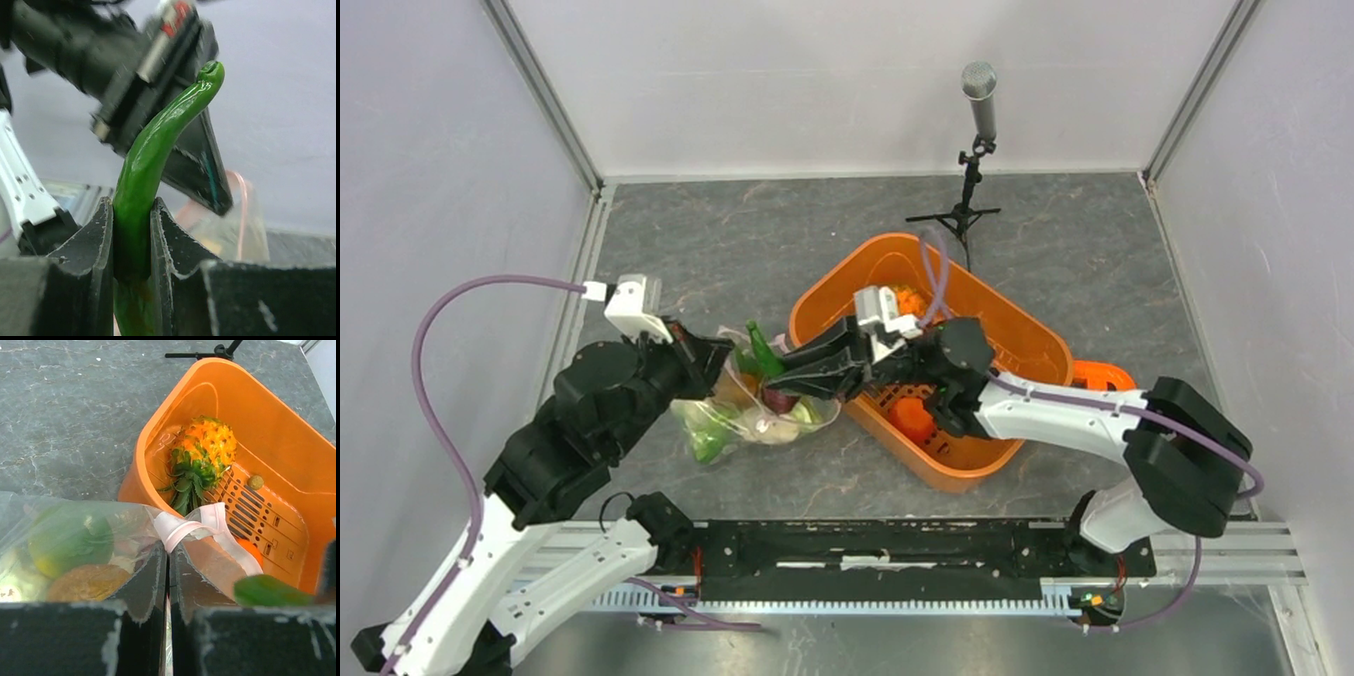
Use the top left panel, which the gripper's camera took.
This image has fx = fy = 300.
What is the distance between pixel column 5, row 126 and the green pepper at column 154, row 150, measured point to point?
38.4 cm

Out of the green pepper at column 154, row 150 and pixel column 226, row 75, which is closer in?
the green pepper at column 154, row 150

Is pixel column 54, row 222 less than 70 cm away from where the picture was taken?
yes

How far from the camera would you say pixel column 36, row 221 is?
37.5 cm

